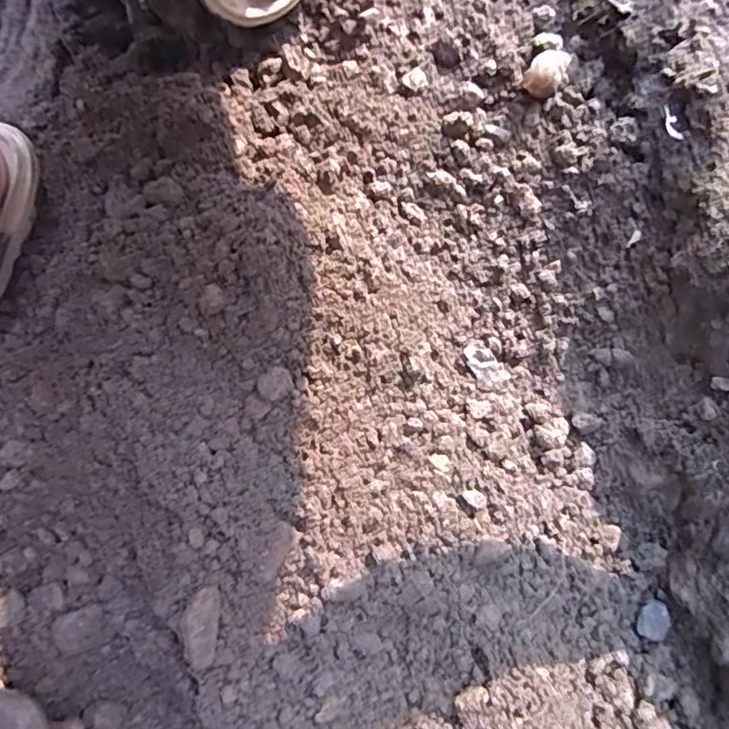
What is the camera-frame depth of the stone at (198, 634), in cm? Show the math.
Edges: (208, 586), (197, 672)
Actual size across the view ≈ 4.8 cm
Apparent size = sqrt((208 - 197)^2 + (672 - 586)^2) = 87 px
Focal length ≈ 570 px
Distance = focal length * actual size / apparent size = 570 * 4.8 / 87 = 31.4 cm
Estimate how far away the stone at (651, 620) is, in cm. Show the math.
Edges: (653, 598), (653, 642)
Actual size across the view ≈ 3.1 cm
Apparent size = 642 - 598 = 44 px
Distance = focal length * actual size / apparent size = 570 * 3.1 / 44 = 40.2 cm
